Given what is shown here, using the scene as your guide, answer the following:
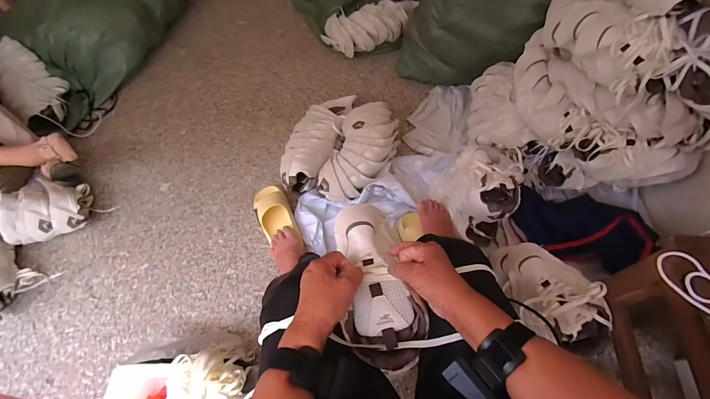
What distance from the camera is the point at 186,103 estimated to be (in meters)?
1.287

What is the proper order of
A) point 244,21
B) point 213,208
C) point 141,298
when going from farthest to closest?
point 244,21 → point 213,208 → point 141,298

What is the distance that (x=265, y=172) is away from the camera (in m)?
1.098

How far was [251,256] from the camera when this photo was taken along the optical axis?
94.4 centimetres

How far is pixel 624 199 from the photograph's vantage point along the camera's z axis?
3.115ft

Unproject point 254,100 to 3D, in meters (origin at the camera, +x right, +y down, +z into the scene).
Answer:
(-0.403, -0.395, 1.291)

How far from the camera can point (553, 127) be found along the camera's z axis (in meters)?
0.786

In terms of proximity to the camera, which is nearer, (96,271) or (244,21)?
(96,271)

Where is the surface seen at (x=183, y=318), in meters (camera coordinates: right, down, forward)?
(-0.459, 0.316, 0.859)

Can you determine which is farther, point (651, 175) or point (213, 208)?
point (213, 208)

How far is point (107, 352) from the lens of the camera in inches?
32.43

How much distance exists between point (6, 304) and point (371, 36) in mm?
1442

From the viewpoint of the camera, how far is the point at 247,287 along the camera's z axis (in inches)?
34.82

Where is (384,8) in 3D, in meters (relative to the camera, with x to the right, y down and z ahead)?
(0.126, -0.801, 1.350)

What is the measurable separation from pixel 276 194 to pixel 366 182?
0.917 feet

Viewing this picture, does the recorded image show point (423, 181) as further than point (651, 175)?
Yes

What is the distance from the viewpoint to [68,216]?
0.928m

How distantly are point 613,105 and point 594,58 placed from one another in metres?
0.120

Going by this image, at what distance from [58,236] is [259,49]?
1.053m

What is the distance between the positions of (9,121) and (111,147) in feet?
0.846

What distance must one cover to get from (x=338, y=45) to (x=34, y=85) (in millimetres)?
1134

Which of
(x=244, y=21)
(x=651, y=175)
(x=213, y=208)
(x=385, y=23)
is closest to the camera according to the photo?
(x=651, y=175)

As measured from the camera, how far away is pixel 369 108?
0.997 meters
